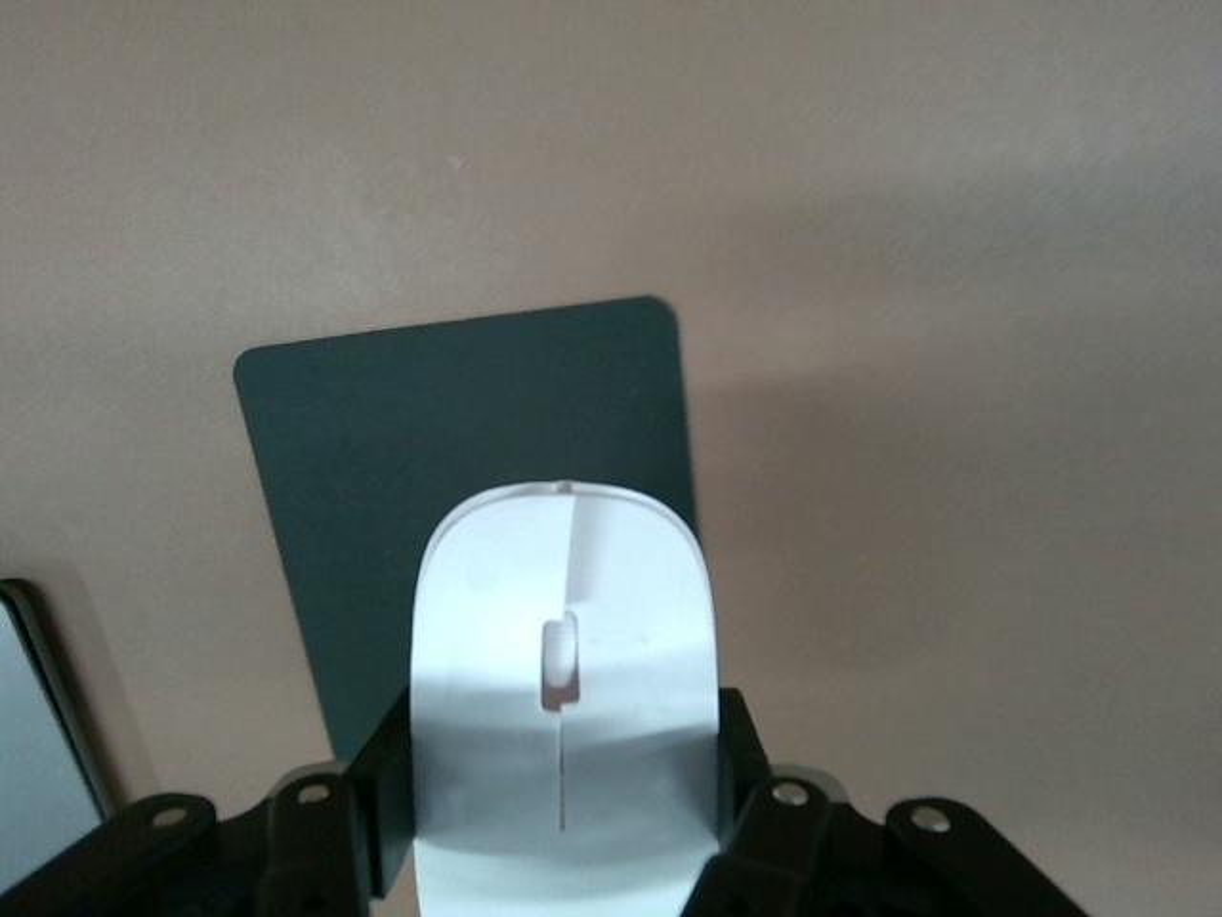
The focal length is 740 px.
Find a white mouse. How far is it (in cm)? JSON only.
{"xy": [566, 640], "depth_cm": 13.0}
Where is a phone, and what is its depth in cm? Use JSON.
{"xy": [52, 793], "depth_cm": 31.3}
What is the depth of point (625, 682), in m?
0.131
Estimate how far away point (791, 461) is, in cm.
27.2
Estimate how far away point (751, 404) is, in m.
0.267
